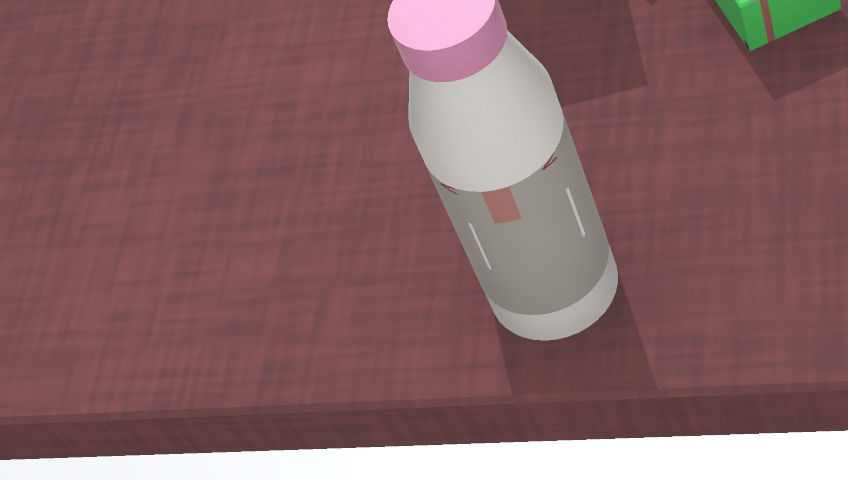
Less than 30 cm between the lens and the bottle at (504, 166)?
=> no
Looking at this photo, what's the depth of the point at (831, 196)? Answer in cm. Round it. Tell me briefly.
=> Its depth is about 57 cm.
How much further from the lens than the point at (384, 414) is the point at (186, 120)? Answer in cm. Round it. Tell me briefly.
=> 10 cm, approximately.
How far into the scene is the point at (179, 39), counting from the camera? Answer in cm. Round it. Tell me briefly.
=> The point at (179, 39) sits about 70 cm away.
